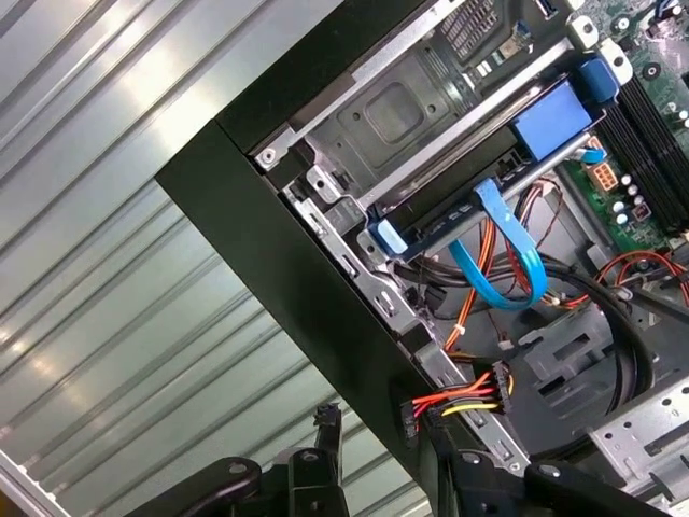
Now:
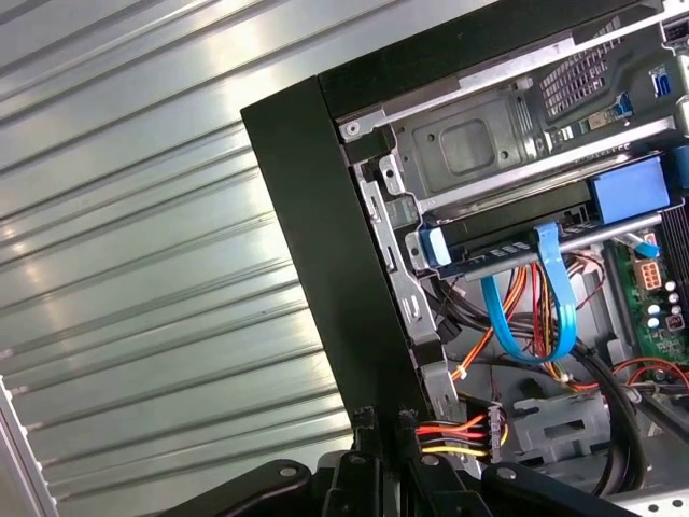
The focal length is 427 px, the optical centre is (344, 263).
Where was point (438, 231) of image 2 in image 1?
[385, 222]
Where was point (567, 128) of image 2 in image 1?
[483, 63]
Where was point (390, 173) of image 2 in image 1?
[320, 184]
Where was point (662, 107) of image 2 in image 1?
[555, 30]
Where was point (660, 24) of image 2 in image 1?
out of view
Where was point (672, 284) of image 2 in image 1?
[627, 178]
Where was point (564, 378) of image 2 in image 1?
[556, 301]
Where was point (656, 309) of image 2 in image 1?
[620, 206]
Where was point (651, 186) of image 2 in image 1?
[569, 110]
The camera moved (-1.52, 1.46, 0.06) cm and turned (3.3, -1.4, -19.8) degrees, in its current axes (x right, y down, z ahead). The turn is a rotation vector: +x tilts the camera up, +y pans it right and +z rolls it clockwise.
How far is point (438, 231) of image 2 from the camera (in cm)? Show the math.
Match in image 1: (385, 222)
Lens distortion: small
Corrected for the turn = (385, 222) rotated by (-3.3, 1.4, 19.8) degrees = (402, 264)
Shift in x = 402 - 438 = -36 px
Pixels from centre = 402 - 344 = 58 px
Depth = (focal length · move right - pixels from centre · move ahead) / shift = (427 · (-1.52) - 58 · 0.06) / (-36) = (-649.04 - 3.48) / (-36) = -652.52 / (-36) = 18.1 cm
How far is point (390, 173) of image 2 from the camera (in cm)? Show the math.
Match in image 1: (320, 184)
Lens distortion: small
Corrected for the turn = (320, 184) rotated by (-3.3, 1.4, 19.8) degrees = (354, 207)
Shift in x = 354 - 390 = -36 px
Pixels from centre = 354 - 344 = 10 px
Depth = (focal length · move right - pixels from centre · move ahead) / shift = (427 · (-1.52) - 10 · 0.06) / (-36) = (-649.04 - 0.6) / (-36) = -649.64 / (-36) = 18.0 cm
